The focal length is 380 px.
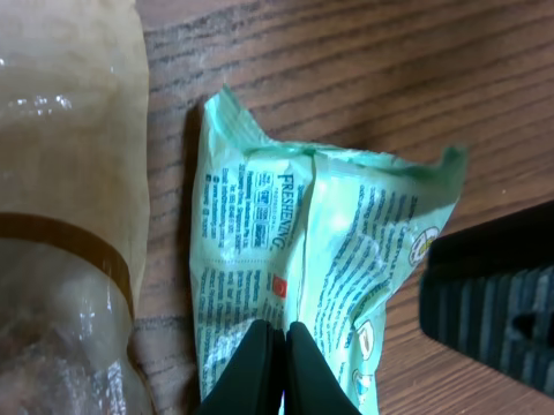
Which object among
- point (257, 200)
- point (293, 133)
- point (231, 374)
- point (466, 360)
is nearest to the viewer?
point (231, 374)

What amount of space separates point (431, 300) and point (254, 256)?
4.5 cm

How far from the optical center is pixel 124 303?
0.322ft

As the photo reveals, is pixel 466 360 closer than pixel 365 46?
No

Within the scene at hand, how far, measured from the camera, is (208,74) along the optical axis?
110 mm

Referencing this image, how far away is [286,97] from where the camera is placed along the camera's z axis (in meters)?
0.120

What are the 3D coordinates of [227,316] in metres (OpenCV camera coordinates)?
(-0.013, 0.030, 0.102)

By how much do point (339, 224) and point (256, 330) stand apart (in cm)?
3.3

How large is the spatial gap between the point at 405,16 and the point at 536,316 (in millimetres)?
110

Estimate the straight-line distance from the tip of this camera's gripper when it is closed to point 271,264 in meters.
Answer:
0.019

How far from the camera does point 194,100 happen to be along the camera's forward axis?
4.32 inches

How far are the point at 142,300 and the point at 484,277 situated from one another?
0.094m

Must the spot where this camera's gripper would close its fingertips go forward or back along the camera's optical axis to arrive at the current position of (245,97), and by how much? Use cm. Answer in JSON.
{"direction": "forward", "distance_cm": 2.0}

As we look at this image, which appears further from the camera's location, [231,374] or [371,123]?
[371,123]

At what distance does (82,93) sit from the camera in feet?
0.282

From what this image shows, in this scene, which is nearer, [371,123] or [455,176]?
[455,176]

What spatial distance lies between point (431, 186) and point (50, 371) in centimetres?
10.6

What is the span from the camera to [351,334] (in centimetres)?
11.5

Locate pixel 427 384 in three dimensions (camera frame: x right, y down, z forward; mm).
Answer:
(72, 84, 177)

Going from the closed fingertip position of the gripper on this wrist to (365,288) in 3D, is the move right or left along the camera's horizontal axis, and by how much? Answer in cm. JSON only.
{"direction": "right", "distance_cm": 2.6}

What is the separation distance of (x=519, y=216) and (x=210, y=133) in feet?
0.227

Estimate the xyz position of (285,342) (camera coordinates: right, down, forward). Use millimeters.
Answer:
(2, 31, 87)

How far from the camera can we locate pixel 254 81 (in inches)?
4.54

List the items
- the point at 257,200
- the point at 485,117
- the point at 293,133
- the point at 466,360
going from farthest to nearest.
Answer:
the point at 466,360
the point at 485,117
the point at 293,133
the point at 257,200

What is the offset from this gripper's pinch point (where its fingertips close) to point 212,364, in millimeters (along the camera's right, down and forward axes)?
(-17, 10, 9)

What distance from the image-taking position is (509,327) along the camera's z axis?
6.5 centimetres

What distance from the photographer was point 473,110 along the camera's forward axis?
15.3cm
